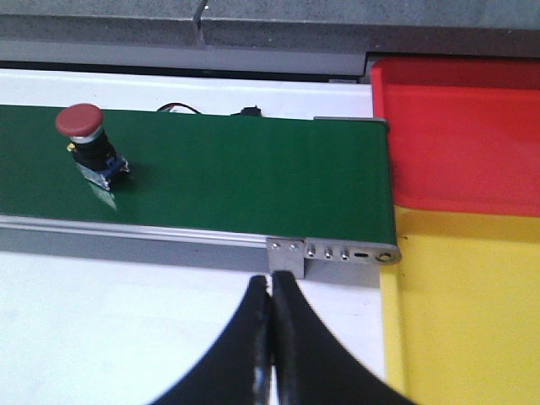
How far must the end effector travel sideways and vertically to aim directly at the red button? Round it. Left 16 cm / up 1 cm.
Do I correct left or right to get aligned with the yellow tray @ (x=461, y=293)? Right.
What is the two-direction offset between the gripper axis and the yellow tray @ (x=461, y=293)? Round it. Right 17 cm / down 15 cm.
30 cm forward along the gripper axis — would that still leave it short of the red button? No.
